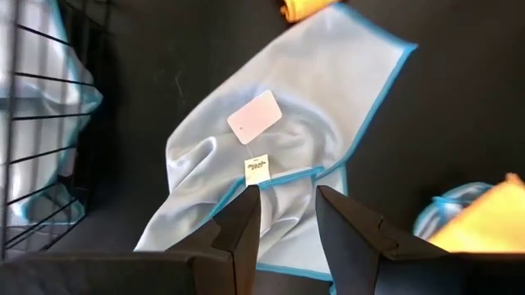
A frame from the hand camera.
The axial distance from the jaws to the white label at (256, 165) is 6.3in.
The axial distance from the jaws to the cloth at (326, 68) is 7.1in.
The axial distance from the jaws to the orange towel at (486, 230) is 3.9in.
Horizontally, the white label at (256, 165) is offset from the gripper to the left.
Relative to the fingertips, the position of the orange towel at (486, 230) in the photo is lower.
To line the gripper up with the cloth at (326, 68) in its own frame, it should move 2.0in right and 1.6in up.
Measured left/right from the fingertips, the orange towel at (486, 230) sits 7.3in right.
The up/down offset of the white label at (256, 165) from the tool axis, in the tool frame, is 2.1in down.
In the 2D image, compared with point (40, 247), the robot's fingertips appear higher.
